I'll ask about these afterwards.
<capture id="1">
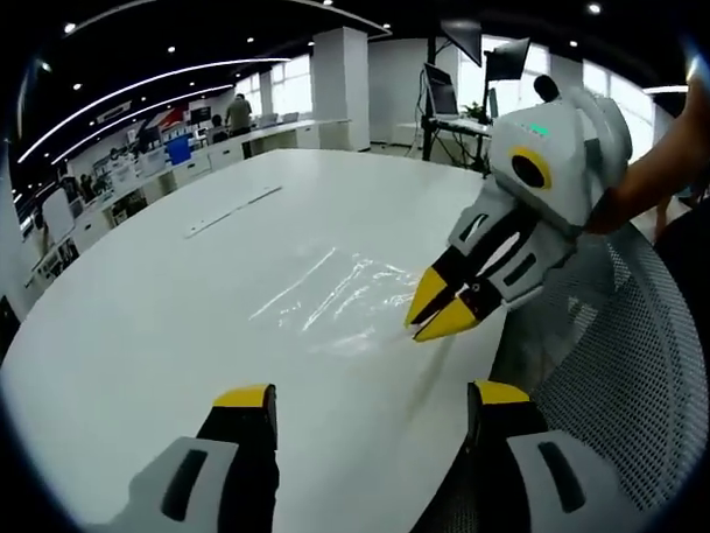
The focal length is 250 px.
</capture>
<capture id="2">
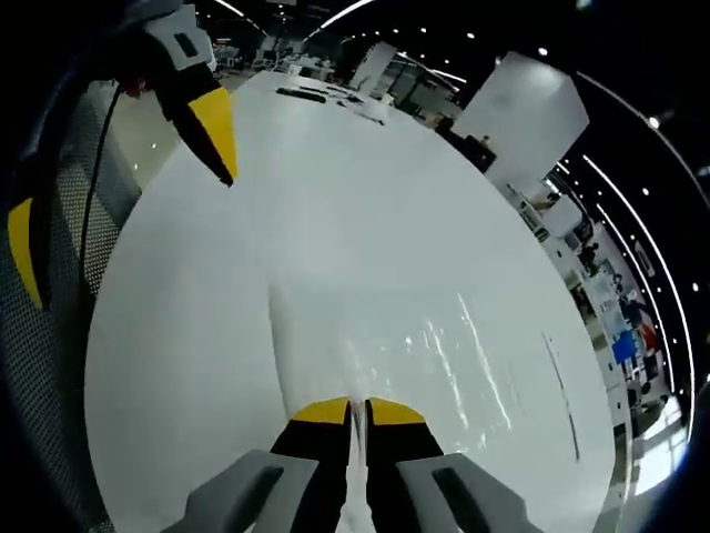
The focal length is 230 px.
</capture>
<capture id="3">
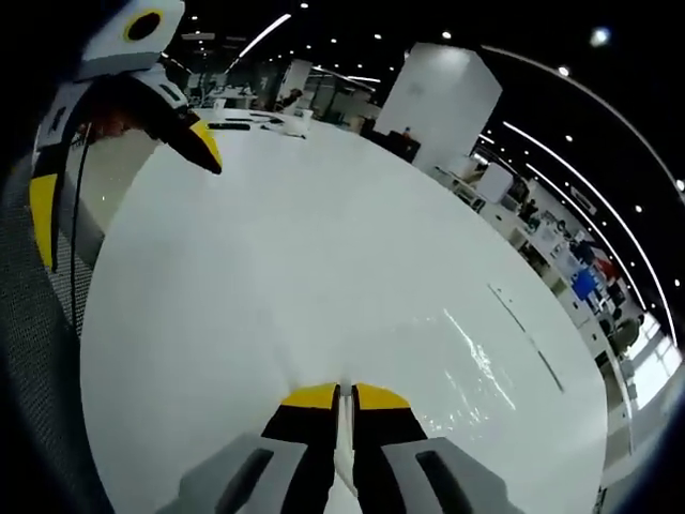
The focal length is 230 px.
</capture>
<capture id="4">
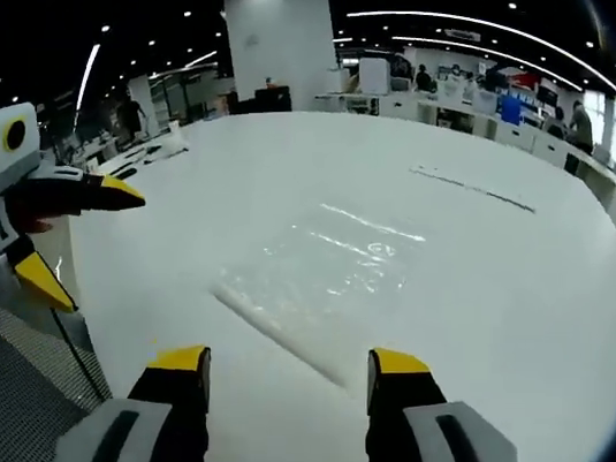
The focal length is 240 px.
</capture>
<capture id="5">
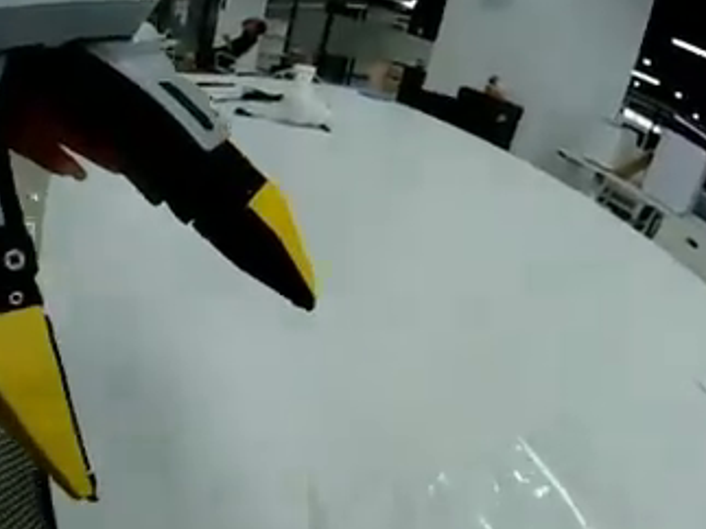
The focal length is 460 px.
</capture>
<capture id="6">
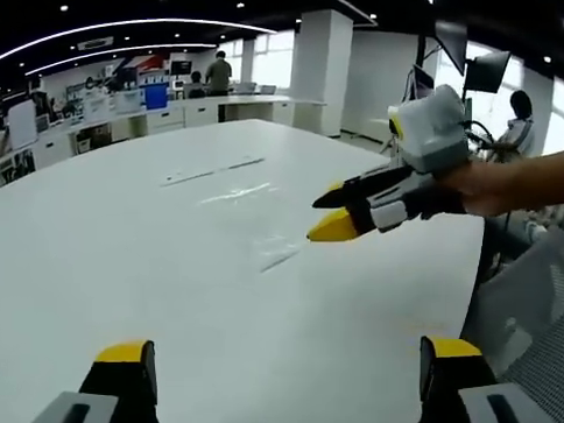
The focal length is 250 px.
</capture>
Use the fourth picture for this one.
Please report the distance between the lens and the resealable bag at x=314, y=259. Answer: 275 mm
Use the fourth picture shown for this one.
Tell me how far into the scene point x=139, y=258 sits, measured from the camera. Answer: 290 mm
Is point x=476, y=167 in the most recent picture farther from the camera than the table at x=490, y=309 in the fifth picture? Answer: No
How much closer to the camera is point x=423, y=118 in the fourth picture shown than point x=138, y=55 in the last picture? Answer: 2734 mm
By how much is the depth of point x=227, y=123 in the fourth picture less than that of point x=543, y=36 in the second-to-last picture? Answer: 982 mm
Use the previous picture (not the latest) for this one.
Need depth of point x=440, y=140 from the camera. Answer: 1153 mm
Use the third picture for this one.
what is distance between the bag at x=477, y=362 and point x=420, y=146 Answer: 2464 mm
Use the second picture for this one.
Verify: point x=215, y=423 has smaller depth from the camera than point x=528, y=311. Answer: Yes
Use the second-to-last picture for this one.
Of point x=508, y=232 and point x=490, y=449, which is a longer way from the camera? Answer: Point x=508, y=232
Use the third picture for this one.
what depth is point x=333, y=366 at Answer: 166 mm
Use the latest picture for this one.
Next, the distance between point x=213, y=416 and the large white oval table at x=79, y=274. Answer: 268 mm
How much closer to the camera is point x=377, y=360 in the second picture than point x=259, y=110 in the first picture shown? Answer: 4884 mm
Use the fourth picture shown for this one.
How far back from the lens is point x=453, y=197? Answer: 374 mm
